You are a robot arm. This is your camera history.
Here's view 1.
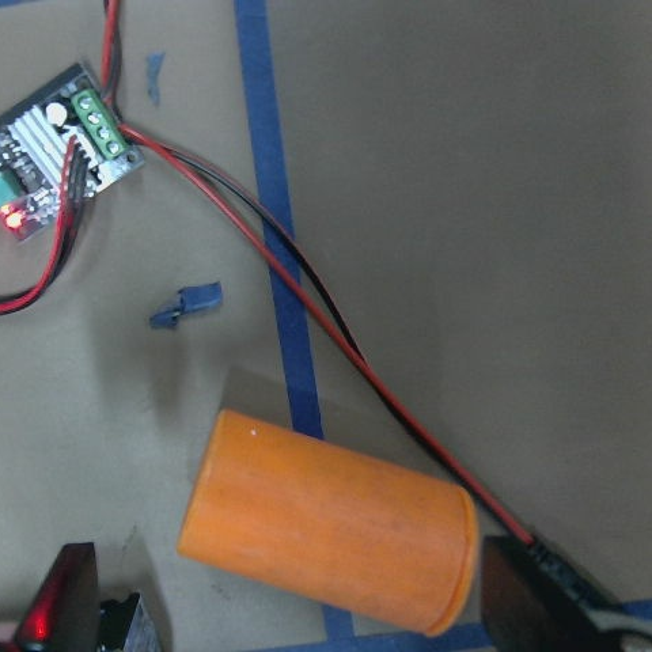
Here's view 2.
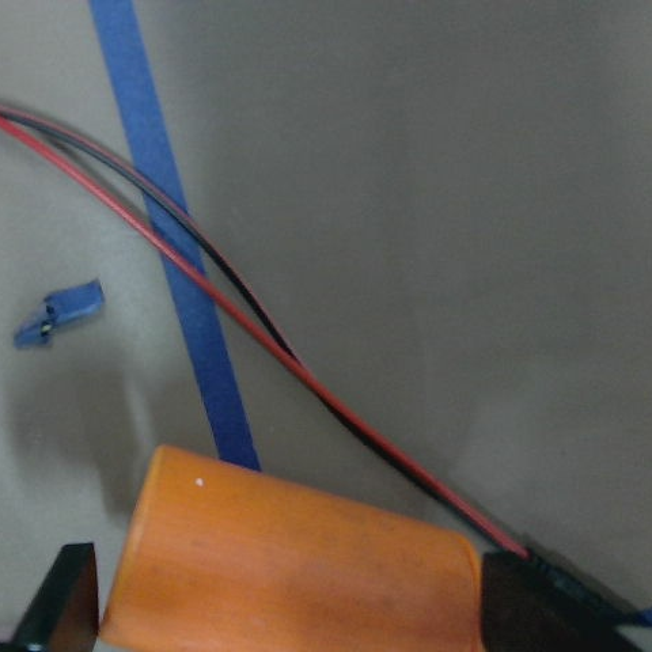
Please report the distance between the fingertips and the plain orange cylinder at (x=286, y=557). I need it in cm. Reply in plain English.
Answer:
Estimated at 2.9 cm.
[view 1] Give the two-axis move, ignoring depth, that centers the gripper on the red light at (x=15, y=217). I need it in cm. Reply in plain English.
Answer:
The offset is 8.5 cm left and 8.8 cm up.
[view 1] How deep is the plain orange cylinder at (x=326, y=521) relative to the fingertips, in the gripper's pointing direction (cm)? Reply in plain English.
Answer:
1.9 cm along the approach axis.
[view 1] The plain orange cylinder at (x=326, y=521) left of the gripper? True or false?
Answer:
false
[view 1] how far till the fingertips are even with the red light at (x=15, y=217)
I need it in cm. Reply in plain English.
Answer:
Approx. 5.6 cm.
